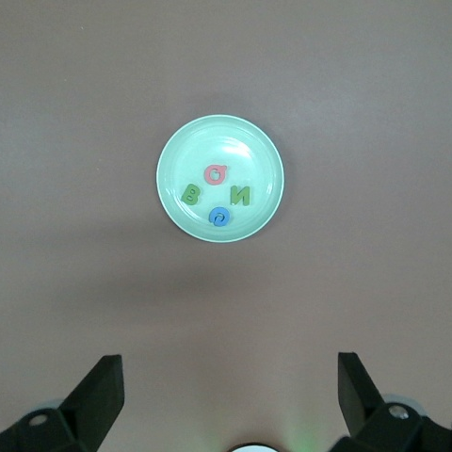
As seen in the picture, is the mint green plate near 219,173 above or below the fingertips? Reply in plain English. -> In the picture, the mint green plate near 219,173 is above the fingertips.
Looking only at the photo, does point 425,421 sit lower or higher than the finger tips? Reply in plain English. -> Point 425,421 is lower in the photo.
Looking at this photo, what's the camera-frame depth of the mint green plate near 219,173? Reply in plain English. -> The depth at the mint green plate near 219,173 is 584 mm.
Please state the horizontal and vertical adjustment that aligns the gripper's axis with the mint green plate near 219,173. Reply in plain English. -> To center the mint green plate near 219,173 on the tool axis, the gripper moves 40 mm left and 96 mm up.
